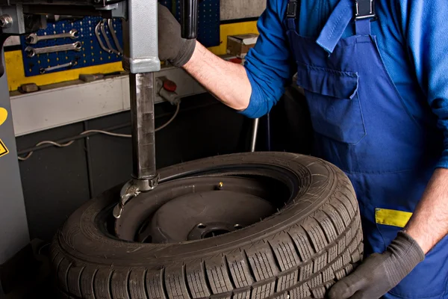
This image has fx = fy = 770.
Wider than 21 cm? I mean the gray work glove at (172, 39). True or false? false
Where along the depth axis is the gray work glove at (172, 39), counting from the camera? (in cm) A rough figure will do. 228 cm
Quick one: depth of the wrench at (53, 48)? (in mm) 3123 mm
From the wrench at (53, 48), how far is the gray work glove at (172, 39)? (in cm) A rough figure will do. 101 cm
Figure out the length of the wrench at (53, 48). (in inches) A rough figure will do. 9 in
